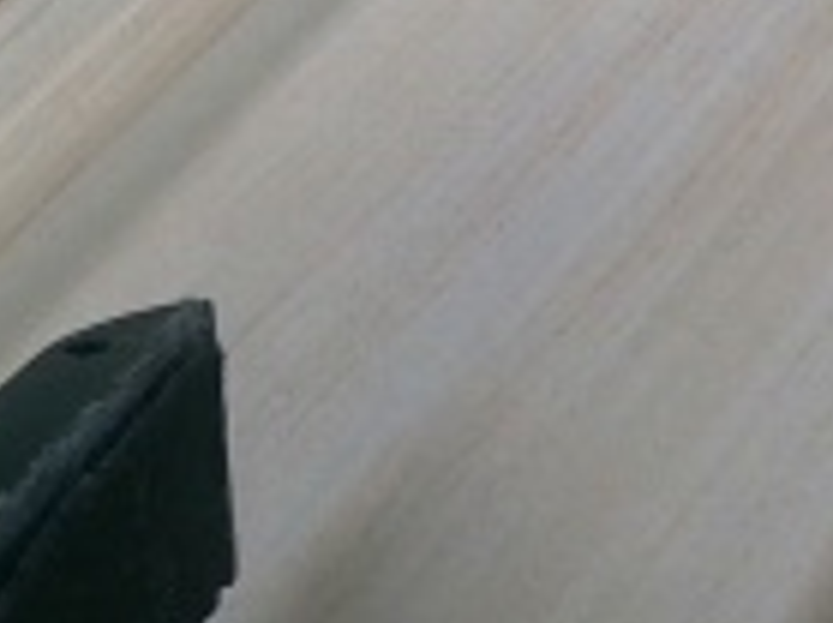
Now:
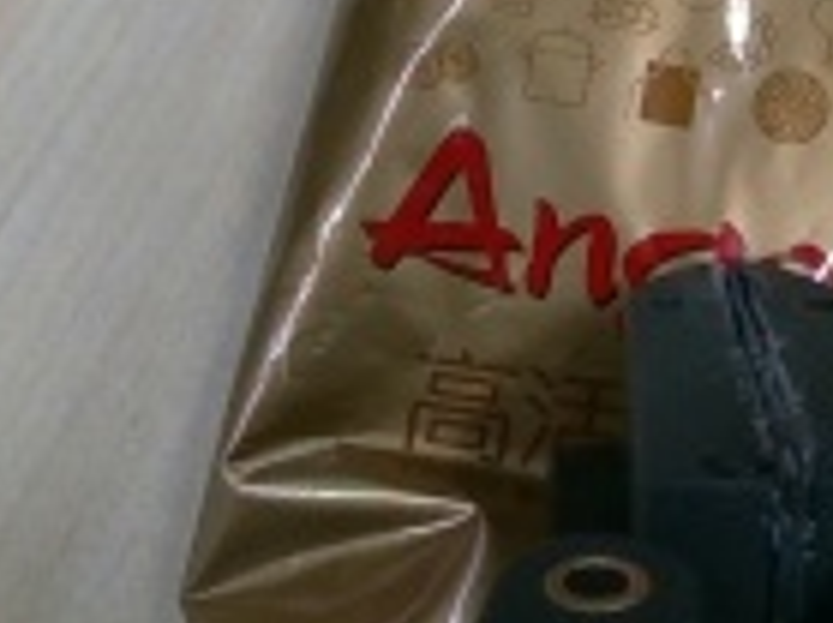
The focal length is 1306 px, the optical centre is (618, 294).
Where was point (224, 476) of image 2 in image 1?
out of view
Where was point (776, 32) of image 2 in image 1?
out of view
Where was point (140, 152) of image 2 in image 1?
out of view
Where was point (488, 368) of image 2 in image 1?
out of view
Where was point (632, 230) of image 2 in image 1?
out of view
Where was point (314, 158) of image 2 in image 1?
out of view
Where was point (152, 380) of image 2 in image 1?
out of view
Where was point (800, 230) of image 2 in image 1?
out of view
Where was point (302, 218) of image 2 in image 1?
out of view
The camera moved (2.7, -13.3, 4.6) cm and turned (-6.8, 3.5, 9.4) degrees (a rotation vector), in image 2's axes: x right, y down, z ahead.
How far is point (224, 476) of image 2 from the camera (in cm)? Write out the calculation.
Match in image 1: out of view, so can't triangulate
Estimated depth ≈ 9.5 cm
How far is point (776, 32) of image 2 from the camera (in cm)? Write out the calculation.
Match in image 1: out of view, so can't triangulate
Estimated depth ≈ 9.8 cm
